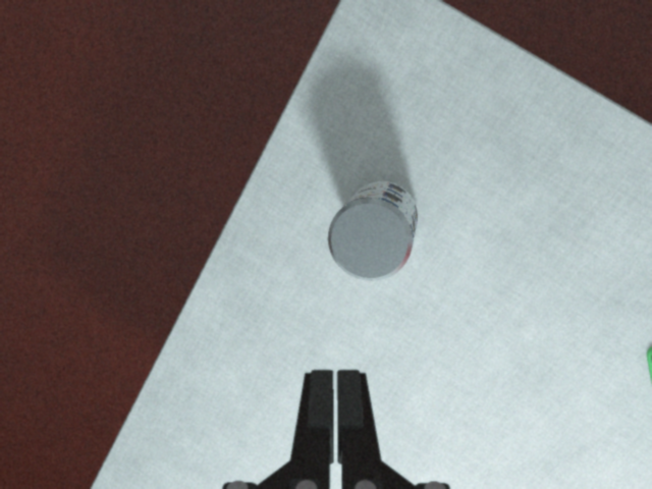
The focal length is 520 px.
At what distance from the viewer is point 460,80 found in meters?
0.50

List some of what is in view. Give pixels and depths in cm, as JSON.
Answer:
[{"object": "can", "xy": [374, 231], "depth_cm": 44.0}]

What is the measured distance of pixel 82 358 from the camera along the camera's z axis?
1493mm

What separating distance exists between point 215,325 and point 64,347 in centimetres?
109.0

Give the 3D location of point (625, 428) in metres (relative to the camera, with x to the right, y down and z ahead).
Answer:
(0.318, 0.196, 0.551)

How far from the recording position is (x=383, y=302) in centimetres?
57.1

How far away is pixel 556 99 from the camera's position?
0.48 metres

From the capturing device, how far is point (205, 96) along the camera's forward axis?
121.6 cm

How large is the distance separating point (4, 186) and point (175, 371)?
3.462 ft

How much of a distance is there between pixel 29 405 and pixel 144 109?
100.0 cm

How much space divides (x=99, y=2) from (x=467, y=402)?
119.4 centimetres

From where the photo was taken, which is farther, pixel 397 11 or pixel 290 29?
pixel 290 29

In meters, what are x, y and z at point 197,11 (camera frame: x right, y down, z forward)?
(-0.291, -0.526, 1.169)

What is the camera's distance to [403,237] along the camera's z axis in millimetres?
436

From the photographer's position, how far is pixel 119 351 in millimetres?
1459

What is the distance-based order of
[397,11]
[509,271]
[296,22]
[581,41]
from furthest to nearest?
1. [296,22]
2. [581,41]
3. [509,271]
4. [397,11]

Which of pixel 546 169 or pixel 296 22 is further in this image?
pixel 296 22

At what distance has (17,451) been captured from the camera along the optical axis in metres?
1.64
